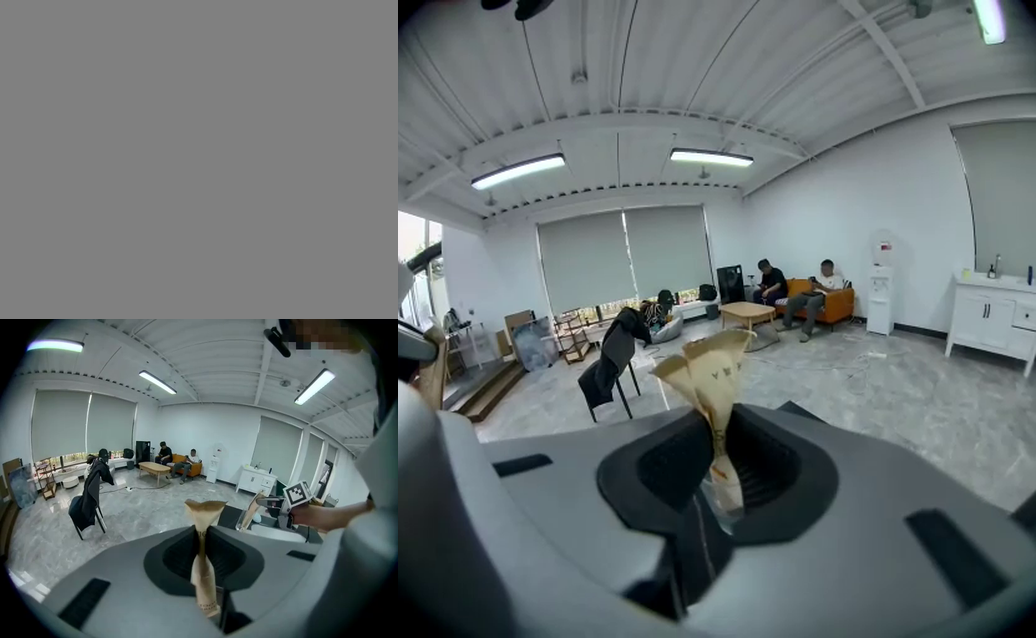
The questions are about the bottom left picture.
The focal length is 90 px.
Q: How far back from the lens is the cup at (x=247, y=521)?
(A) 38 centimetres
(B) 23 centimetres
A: A
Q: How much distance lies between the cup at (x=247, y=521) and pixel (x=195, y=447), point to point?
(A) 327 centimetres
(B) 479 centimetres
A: A
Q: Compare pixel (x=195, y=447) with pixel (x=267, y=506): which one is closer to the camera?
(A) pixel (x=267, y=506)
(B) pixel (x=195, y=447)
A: A
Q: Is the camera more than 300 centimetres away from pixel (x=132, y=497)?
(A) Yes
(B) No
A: B
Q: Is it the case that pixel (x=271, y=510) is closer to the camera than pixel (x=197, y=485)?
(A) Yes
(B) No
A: A
